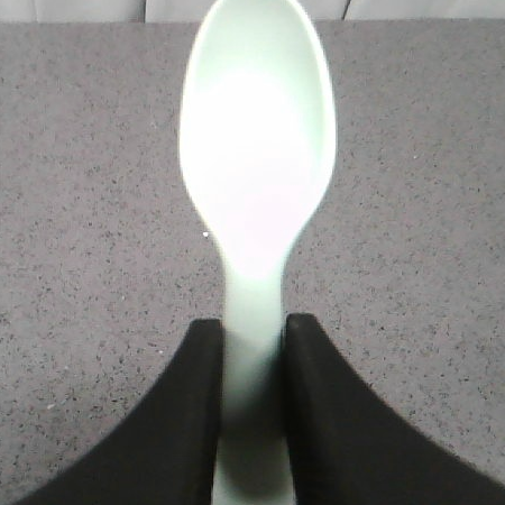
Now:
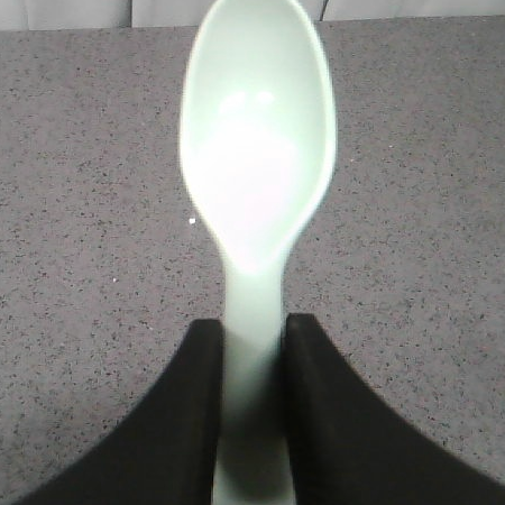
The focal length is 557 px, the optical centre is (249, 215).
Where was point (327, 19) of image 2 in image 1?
[350, 18]
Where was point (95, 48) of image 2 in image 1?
[107, 44]
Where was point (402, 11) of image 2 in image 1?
[428, 12]
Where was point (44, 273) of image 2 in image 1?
[48, 288]
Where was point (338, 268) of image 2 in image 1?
[358, 289]
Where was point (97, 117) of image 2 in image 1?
[107, 118]
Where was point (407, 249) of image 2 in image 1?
[432, 270]
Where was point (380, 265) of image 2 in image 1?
[403, 287]
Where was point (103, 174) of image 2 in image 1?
[113, 181]
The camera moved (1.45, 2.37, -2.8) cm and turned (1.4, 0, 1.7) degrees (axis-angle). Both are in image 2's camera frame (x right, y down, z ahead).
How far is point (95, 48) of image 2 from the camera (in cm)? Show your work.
In image 1: (107, 44)
Lens distortion: small
With the camera's turn undone = (107, 44) rotated by (-1.4, 0, -1.7) degrees = (103, 63)
Parallax in y = 63 - 48 = 15 px
Pixels from centre = 63 - 215 = -152 px
Depth = (focal length × move down - pixels from centre × move ahead) / parallax = (557 × 2.37 - (-152) × (-2.8)) / 15 = (1320.09 - 425.6) / 15 = 894.49 / 15 = 59.6 cm
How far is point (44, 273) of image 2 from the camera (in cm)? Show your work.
In image 1: (48, 288)
Lens distortion: small
With the camera's turn undone = (48, 288) rotated by (-1.4, 0, -1.7) degrees = (50, 308)
Parallax in y = 308 - 273 = 35 px
Pixels from centre = 308 - 215 = 93 px
Depth = (focal length × move down - pixels from centre × move ahead) / parallax = (557 × 2.37 - 93 × (-2.8)) / 35 = (1320.09 - (-260.4)) / 35 = 1580.49 / 35 = 45.2 cm
